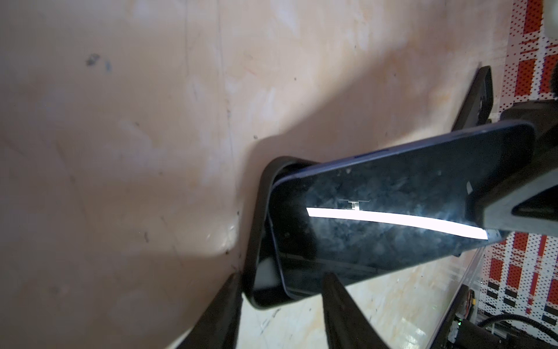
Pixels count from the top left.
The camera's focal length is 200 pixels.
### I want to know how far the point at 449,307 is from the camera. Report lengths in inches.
15.1 in.

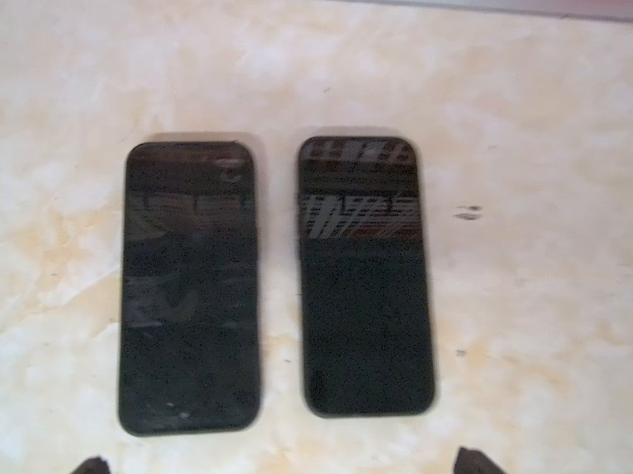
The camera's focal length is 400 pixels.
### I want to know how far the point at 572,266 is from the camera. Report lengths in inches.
10.1 in.

